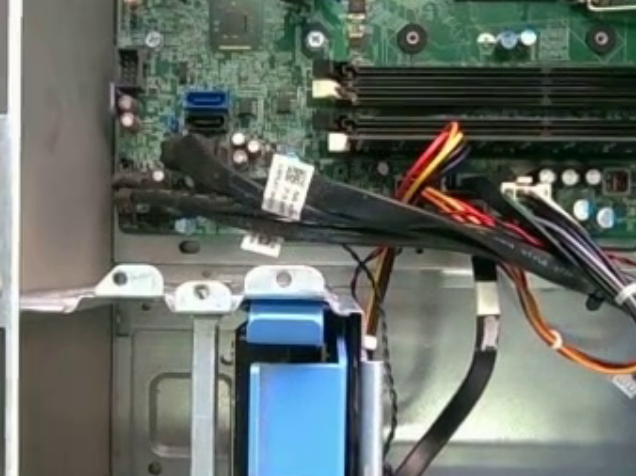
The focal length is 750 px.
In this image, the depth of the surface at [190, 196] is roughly 25.0 centimeters.
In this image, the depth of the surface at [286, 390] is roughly 16.2 centimeters.
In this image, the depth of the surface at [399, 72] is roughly 29.7 centimeters.
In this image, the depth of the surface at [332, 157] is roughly 30.3 centimeters.
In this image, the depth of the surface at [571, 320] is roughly 31.6 centimeters.
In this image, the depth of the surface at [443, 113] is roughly 29.9 centimeters.
